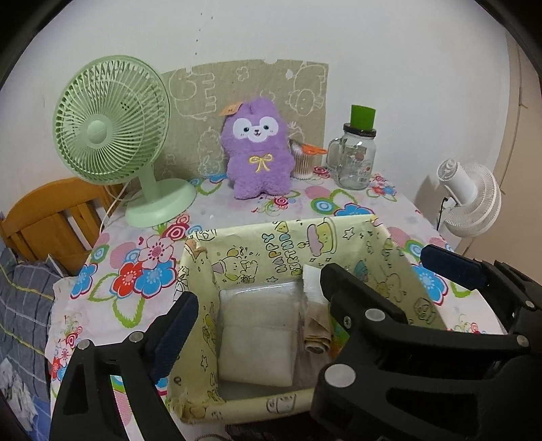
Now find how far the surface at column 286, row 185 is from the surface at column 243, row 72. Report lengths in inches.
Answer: 11.3 inches
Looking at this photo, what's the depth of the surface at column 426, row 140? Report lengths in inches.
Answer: 20.6 inches
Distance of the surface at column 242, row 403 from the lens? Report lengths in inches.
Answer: 3.4 inches
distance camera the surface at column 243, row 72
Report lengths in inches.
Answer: 14.1 inches
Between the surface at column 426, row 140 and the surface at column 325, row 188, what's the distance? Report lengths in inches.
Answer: 19.1 inches
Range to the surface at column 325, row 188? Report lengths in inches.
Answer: 17.6 inches
